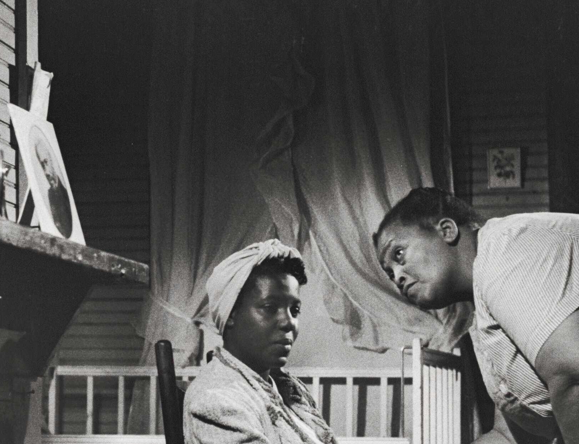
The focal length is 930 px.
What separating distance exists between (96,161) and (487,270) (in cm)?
327

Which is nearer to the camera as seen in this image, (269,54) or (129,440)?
(129,440)

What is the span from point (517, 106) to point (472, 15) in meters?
0.48

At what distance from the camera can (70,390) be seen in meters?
4.66

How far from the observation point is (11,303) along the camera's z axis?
2202 mm

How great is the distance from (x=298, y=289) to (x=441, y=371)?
119cm

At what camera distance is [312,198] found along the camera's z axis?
14.4 feet

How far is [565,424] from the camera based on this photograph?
69.8 inches

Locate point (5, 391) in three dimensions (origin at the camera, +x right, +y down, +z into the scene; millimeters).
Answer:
(-674, 405, 2244)

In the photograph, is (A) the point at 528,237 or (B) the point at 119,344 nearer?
(A) the point at 528,237

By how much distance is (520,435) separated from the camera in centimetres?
237

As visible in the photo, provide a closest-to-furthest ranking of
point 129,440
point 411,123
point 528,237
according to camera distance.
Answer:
point 528,237 < point 129,440 < point 411,123

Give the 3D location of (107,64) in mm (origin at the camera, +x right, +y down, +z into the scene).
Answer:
(-930, -804, 4885)

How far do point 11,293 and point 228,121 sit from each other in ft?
8.21

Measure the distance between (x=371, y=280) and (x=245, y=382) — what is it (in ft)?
6.09

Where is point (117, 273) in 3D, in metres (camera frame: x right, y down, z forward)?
(-0.38, 0.11, 2.10)

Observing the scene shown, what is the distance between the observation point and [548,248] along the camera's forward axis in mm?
1851

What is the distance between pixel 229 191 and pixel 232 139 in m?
0.26

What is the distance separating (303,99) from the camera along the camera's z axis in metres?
4.43

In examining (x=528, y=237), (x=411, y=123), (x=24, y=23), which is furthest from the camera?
(x=411, y=123)

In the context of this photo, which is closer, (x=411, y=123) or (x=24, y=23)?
(x=24, y=23)

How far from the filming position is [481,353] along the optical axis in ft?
6.76

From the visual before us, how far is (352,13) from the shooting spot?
4.42 m
